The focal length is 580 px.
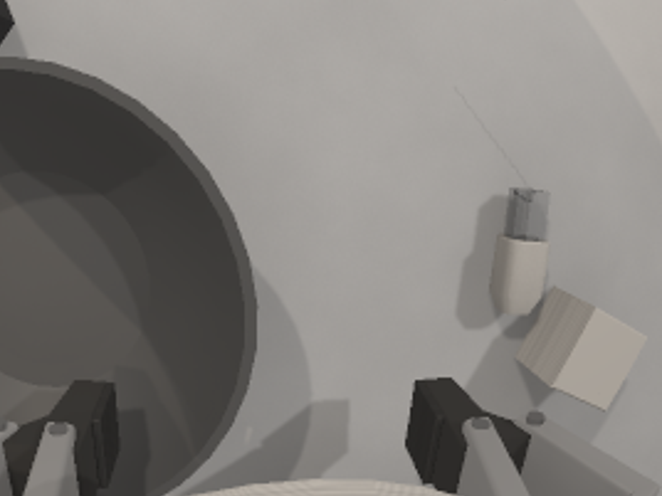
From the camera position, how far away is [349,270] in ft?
0.580

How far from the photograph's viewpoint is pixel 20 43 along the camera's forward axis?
0.477 ft

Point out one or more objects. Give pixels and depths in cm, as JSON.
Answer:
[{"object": "plug", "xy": [522, 252], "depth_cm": 17.0}, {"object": "bowl", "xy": [30, 270], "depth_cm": 15.6}, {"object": "cube", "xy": [579, 349], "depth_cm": 16.7}]

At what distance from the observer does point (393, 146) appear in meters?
0.172

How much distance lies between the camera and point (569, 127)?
0.181 metres

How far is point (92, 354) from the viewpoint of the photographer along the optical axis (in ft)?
0.540

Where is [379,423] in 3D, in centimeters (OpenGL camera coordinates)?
(1.7, -5.9, -19.0)

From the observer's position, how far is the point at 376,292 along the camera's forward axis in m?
0.180

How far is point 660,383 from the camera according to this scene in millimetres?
212

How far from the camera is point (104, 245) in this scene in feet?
0.520
